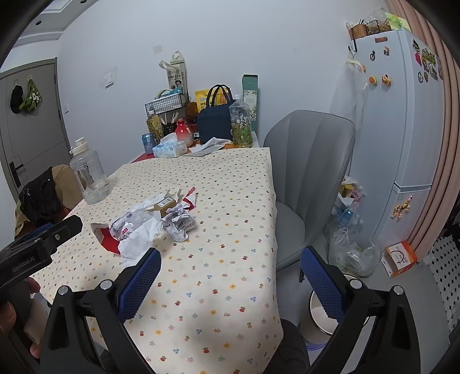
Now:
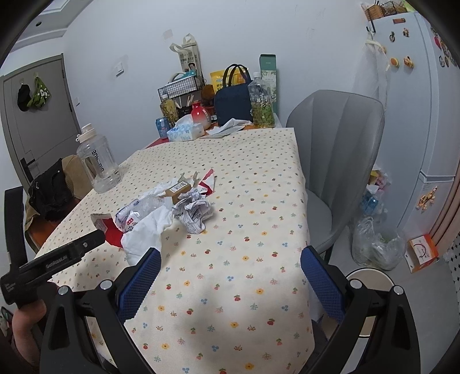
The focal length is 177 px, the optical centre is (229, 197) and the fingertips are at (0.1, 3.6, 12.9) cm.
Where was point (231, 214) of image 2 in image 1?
[210, 226]
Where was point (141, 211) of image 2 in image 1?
[134, 222]
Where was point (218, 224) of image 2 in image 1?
[198, 234]
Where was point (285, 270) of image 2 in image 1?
[253, 270]
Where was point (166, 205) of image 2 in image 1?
[156, 218]
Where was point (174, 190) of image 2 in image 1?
[161, 205]
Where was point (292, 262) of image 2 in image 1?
[259, 264]
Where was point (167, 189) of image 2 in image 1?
[155, 203]
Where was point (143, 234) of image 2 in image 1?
[137, 241]
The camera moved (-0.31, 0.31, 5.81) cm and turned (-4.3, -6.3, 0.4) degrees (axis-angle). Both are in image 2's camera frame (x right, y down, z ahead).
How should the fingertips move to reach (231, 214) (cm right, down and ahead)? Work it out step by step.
Match in image 1: (210, 226)
Lens distortion: small
Corrected for the turn = (210, 226) rotated by (4.3, 6.3, -0.4) degrees = (230, 212)
Shift in y = 212 − 214 = -2 px, too small to triangulate
Depth by eye ≈ 28.9 cm
Right of the camera = (x − centre x) × depth / focal length = (231 − 229) × 28.9 / 177 = 0.3 cm
Down from the camera = (y − centre y) × depth / focal length = (214 − 197) × 28.9 / 177 = 2.8 cm
From the fingertips = (right, down, depth) − fingertips = (0.3, 2.8, 28.9) − (0.1, 3.6, 12.9) = (0.2, -0.8, 16.0) cm
Would closing now pinch that exact spot? no
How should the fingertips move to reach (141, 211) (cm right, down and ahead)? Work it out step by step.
Match in image 1: (134, 222)
Lens distortion: too large to triangulate
Depth by eye ≈ 26.3 cm
Right of the camera ≈ -14.6 cm
Down from the camera ≈ 2.3 cm
From the fingertips = (right, down, depth) − fingertips = (-14.6, 2.3, 26.3) − (0.1, 3.6, 12.9) = (-14.7, -1.3, 13.4) cm
Would closing now pinch that exact spot? no
